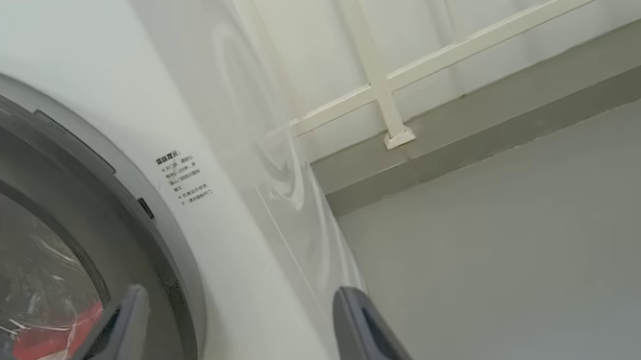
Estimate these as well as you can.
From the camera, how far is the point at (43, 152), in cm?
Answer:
30.5cm.
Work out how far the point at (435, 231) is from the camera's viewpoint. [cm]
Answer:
99.5cm.
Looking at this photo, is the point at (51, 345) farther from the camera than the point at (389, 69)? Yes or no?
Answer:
No.
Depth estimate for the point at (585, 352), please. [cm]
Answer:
64.0cm.
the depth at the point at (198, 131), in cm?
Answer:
35.5cm.
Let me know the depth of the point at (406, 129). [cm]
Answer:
122.1cm.
